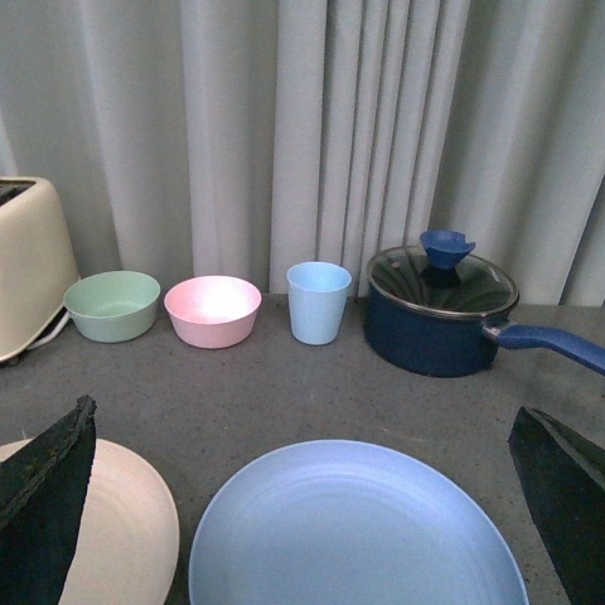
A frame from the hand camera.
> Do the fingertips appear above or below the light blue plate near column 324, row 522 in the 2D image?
above
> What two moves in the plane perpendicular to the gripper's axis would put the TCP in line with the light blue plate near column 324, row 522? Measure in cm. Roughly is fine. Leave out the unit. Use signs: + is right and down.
(4, 27)
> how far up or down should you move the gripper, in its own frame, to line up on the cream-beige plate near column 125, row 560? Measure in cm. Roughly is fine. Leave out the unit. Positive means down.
27
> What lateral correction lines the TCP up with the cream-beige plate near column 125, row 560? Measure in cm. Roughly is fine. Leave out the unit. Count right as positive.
-11
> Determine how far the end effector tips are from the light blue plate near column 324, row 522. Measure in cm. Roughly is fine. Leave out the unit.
33
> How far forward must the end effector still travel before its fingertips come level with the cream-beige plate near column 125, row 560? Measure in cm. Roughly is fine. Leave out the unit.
14
